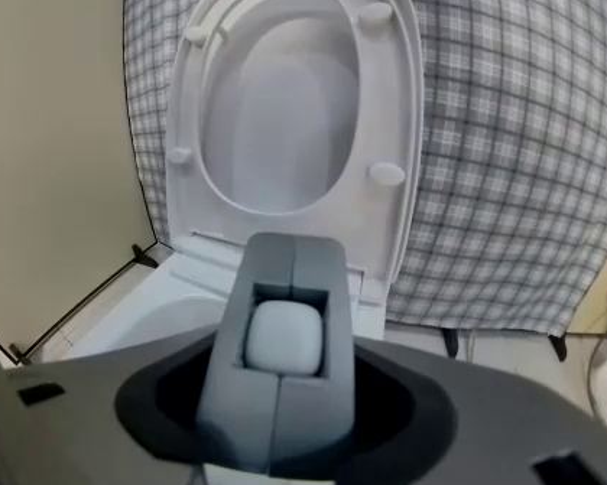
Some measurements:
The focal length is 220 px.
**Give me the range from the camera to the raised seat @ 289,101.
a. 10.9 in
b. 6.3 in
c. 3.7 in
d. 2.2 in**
a. 10.9 in

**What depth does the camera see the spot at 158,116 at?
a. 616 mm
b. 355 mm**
a. 616 mm

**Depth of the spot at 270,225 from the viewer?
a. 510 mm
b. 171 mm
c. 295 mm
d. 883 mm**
c. 295 mm

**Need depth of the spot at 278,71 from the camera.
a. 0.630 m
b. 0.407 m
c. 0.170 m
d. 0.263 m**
d. 0.263 m

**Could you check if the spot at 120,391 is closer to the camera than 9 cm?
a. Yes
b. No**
a. Yes

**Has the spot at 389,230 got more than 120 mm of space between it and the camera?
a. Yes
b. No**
a. Yes

